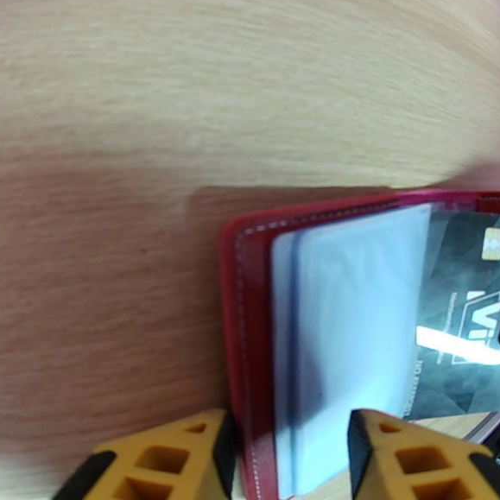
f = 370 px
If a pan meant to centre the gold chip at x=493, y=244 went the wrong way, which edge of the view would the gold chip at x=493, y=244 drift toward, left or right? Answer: Right.
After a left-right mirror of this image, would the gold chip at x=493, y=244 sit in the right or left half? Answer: Left.
